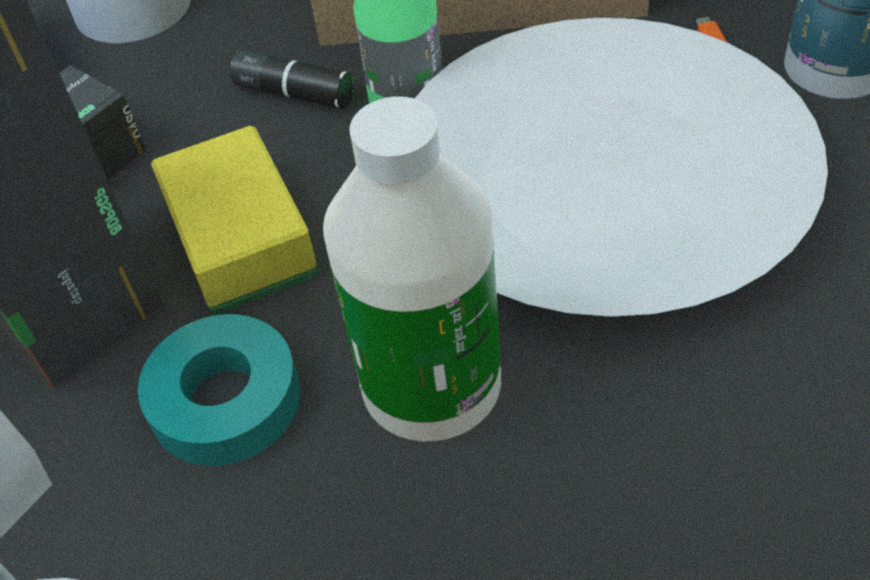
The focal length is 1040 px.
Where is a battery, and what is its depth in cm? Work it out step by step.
Pixel: (292, 79)
Endpoints: (231, 65), (352, 92)
Size in pixels = sqrt((352 - 231)^2 + (92 - 65)^2) = 124 px
Real size ≈ 7.3 cm
Depth = focal length * real size / size in pixels = 1040 * 7.3 / 124 = 61.2 cm
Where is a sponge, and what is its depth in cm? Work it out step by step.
Pixel: (236, 219)
Endpoints: (181, 239), (290, 196)
Size in pixels = sqrt((290 - 181)^2 + (239 - 196)^2) = 117 px
Real size ≈ 5.6 cm
Depth = focal length * real size / size in pixels = 1040 * 5.6 / 117 = 49.8 cm
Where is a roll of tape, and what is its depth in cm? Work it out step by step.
Pixel: (232, 420)
Endpoints: (149, 425), (290, 354)
Size in pixels = sqrt((290 - 149)^2 + (425 - 354)^2) = 158 px
Real size ≈ 6.7 cm
Depth = focal length * real size / size in pixels = 1040 * 6.7 / 158 = 44.1 cm
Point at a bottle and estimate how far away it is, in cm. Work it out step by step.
Pixel: (415, 276)
Endpoints: (333, 274), (494, 263)
Size in pixels = sqrt((494 - 333)^2 + (274 - 263)^2) = 161 px
Real size ≈ 6.1 cm
Depth = focal length * real size / size in pixels = 1040 * 6.1 / 161 = 39.4 cm
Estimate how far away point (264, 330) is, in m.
0.477
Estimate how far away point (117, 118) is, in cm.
56.3
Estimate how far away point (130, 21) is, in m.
0.646
